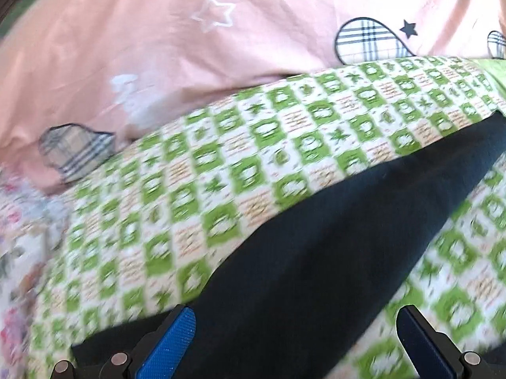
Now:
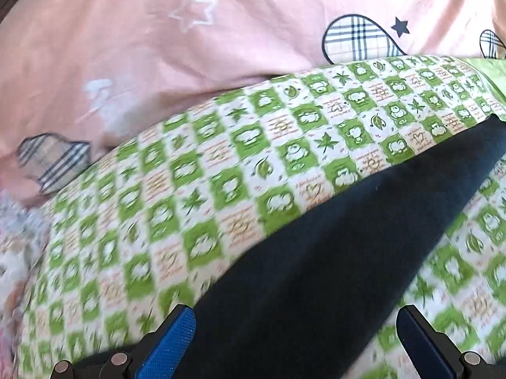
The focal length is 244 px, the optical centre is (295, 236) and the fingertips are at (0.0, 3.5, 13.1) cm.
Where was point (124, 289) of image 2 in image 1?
[143, 267]
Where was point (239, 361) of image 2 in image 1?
[251, 332]
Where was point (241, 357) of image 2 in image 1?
[253, 328]
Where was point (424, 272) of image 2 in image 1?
[430, 254]
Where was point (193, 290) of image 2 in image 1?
[211, 266]
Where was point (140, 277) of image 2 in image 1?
[159, 256]
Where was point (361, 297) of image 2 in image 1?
[368, 276]
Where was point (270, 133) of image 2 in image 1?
[287, 126]
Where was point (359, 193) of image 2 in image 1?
[366, 180]
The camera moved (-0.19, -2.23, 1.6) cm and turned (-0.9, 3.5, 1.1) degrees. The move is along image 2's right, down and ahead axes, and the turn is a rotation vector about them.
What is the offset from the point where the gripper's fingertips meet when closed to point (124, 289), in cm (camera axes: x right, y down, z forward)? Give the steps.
Same point in image 1: (143, 267)
Lens distortion: too large to triangulate
Depth: about 20.8 cm
Right of the camera: about -18.2 cm
Down from the camera: about 5.7 cm
Offset = (right, down, depth) - fingertips = (-18.2, 5.7, 20.8) - (0.0, 3.5, 13.1) = (-18.2, 2.2, 7.7) cm
Would closing now pinch that exact spot? no
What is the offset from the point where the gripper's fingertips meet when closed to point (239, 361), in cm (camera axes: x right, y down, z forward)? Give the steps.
Same point in image 1: (251, 332)
Lens distortion: too large to triangulate
Depth: about 17.2 cm
Right of the camera: about -4.4 cm
Down from the camera: about 10.0 cm
Offset = (right, down, depth) - fingertips = (-4.4, 10.0, 17.2) - (0.0, 3.5, 13.1) = (-4.4, 6.5, 4.1) cm
Would closing now pinch that exact spot? no
